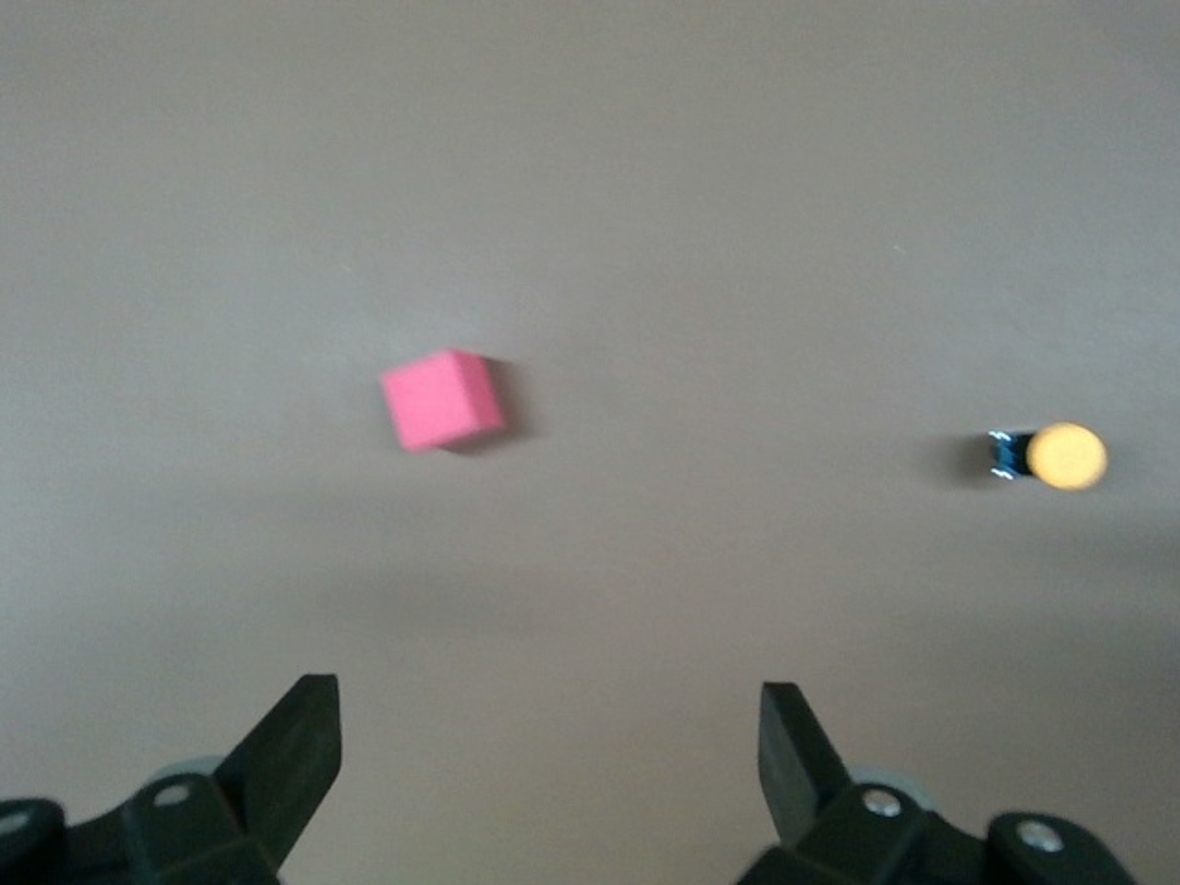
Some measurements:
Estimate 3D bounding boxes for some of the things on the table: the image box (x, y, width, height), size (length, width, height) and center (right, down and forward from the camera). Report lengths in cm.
small bottle with yellow cap: [988, 422, 120, 68], [4.1, 3.6, 7.7], [28.9, 0.7, 45.3] cm
pink cube: [382, 350, 123, 102], [7.1, 6.5, 6.0], [-10.5, -3.0, 54.8] cm

